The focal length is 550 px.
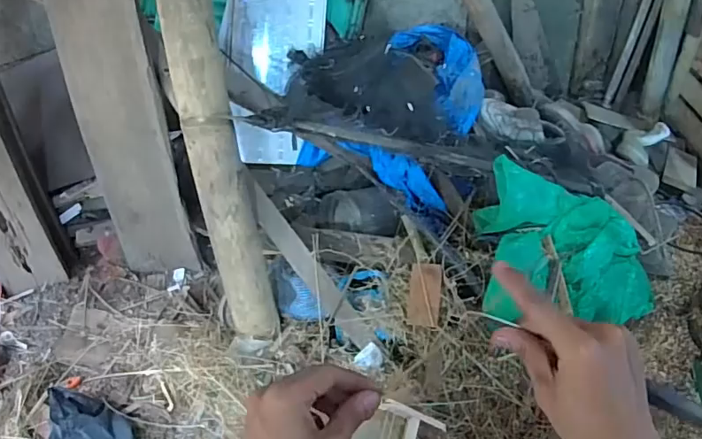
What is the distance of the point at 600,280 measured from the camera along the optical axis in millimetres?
895

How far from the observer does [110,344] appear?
100.1 cm

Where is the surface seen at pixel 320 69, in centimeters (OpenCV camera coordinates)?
(-6.0, -29.3, 104.1)

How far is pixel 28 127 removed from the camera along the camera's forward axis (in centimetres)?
114.0

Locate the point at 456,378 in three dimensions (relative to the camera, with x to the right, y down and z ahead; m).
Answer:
(0.178, 0.265, 0.878)

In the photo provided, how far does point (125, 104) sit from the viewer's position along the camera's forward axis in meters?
0.918

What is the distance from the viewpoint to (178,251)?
112.8cm

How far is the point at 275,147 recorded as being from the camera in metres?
1.193

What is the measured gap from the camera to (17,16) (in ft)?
3.676

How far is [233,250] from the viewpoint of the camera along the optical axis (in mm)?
885

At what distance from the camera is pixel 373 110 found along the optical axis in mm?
1035

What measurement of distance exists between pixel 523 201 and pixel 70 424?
0.899 metres

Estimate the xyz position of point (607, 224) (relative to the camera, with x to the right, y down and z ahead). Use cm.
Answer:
(47.5, 0.5, 93.5)
